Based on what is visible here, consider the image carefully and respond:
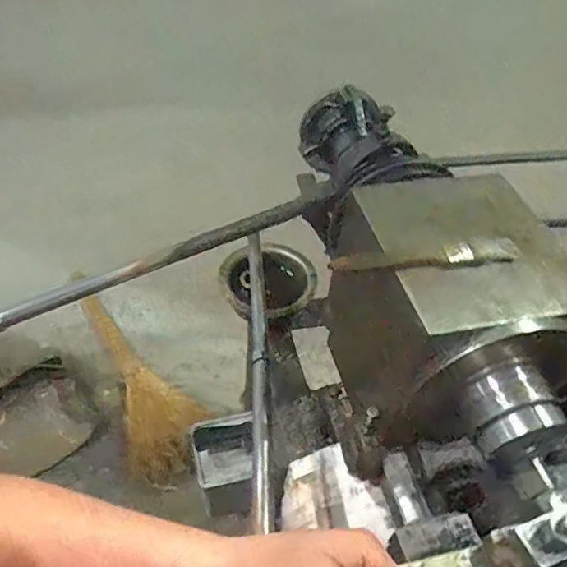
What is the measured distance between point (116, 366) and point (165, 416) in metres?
0.20

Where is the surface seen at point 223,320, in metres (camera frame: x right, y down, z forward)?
(-0.190, 0.116, 1.706)

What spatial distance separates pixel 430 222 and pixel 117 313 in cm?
136.4

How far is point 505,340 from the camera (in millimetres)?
407

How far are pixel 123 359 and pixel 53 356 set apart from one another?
0.19m

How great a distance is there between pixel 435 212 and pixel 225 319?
1.26 m

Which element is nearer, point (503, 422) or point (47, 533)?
point (47, 533)

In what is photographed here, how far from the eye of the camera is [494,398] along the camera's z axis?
41.6 cm

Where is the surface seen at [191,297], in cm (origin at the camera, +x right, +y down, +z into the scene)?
(-29.1, 4.3, 170.1)

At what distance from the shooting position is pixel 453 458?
0.54 metres

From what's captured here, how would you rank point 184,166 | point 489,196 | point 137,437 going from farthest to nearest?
point 137,437 > point 184,166 > point 489,196

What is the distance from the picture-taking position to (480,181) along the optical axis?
0.52 meters

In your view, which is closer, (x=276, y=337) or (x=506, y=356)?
(x=506, y=356)

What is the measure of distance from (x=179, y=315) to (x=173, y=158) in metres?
0.64

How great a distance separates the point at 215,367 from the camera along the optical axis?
153.1 cm

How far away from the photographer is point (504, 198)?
1.661 ft

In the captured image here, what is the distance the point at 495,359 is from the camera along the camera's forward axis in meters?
0.42

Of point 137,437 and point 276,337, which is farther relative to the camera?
point 137,437

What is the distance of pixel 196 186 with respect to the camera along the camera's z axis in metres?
1.35

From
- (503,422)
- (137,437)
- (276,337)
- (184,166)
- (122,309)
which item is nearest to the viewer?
(503,422)

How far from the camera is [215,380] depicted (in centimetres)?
151.4

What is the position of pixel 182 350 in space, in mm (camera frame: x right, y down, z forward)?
(-316, 210, 1683)

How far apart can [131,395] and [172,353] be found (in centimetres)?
27.3
